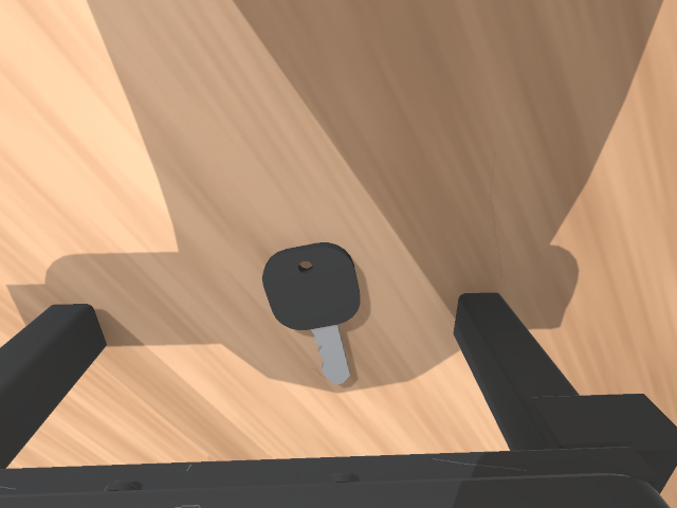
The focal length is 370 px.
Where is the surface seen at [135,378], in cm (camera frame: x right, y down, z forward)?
(-6.9, 4.2, 12.4)

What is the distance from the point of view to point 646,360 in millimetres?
125

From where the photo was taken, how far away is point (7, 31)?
0.08 m

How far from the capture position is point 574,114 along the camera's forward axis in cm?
8.9

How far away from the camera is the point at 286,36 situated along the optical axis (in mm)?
81

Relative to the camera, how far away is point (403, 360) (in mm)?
123

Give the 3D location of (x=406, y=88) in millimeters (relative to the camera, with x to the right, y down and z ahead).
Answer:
(16, -39, 86)

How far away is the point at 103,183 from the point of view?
0.310 ft

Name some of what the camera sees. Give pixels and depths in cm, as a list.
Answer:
- key (315,297): 10.8 cm

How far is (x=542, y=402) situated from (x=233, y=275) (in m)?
0.08

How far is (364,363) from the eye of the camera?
0.12 metres

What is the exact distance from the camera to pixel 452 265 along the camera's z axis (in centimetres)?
10.7

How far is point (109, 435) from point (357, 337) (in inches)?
4.00
